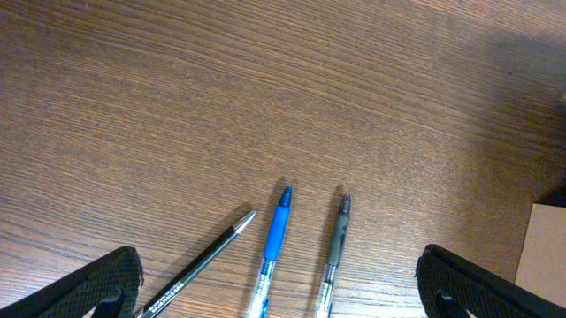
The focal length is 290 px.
the black pen near column 160, row 301 distance from fingertips = 15.8 cm.
L/R offset to the blue pen near column 258, row 305 = Left: 1.8 cm.
the blue pen near column 258, row 305 distance to camera = 21.7 cm.
the blue pen near column 258, row 305 up/down from approach axis (gripper frame) = Down: 12.3 cm.
